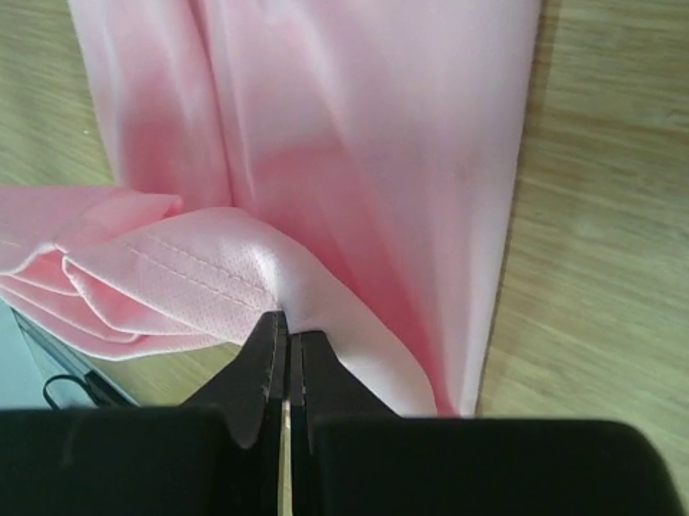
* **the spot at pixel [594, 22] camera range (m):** 0.136
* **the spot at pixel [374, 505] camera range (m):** 0.032
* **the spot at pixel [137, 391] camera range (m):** 0.536
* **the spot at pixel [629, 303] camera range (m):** 0.167
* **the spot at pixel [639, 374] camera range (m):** 0.176
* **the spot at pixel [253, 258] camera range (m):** 0.157
